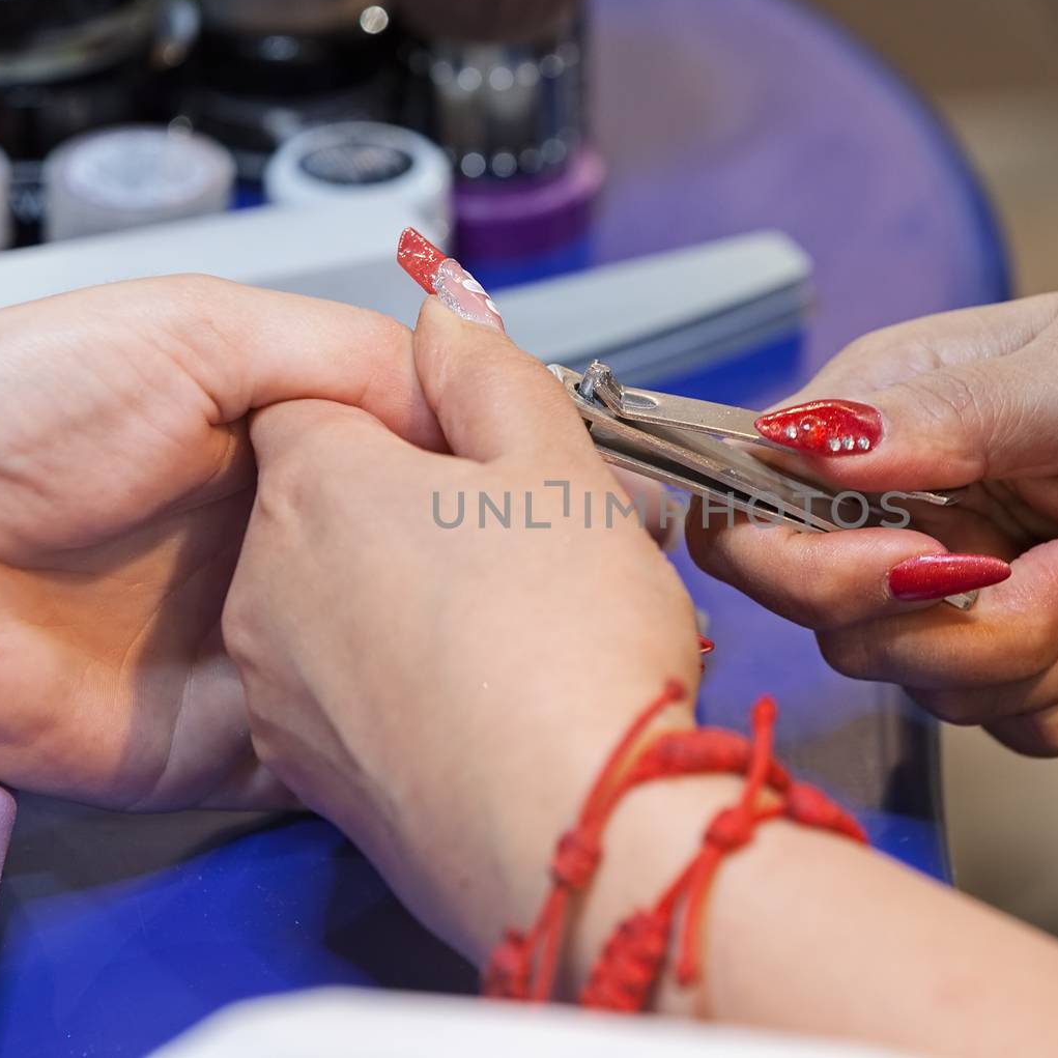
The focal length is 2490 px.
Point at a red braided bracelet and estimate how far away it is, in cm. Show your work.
Position in the image: (689, 888)
Edges: (523, 997), (775, 706)
Apparent size = sqrt((775 - 523)^2 + (997 - 706)^2) = 385 px
True size: about 5.7 cm
Depth = focal length * true size / apparent size = 2490 * 5.7 / 385 = 36.9 cm
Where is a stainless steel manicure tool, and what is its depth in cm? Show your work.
Position in the image: (724, 457)
Edges: (548, 367), (976, 593)
Apparent size = sqrt((976 - 548)^2 + (593 - 367)^2) = 484 px
True size: about 8.8 cm
Depth = focal length * true size / apparent size = 2490 * 8.8 / 484 = 45.3 cm
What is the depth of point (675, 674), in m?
0.388
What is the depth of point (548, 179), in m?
0.628
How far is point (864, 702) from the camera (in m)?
0.502
